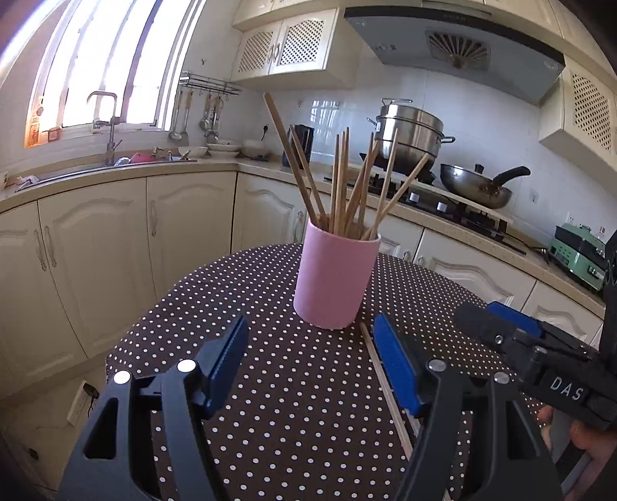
**Question:** Give the depth of the surface at column 291, row 393 relative to the camera. Report lengths in centimeters.
**Answer:** 17.6

**Question:** depth check: the surface at column 336, row 374 beyond the surface at column 251, row 181?
**Answer:** No

**Question:** Along the viewing direction, how far away is the surface at column 378, row 185, in centimeters?
**Answer:** 88.9

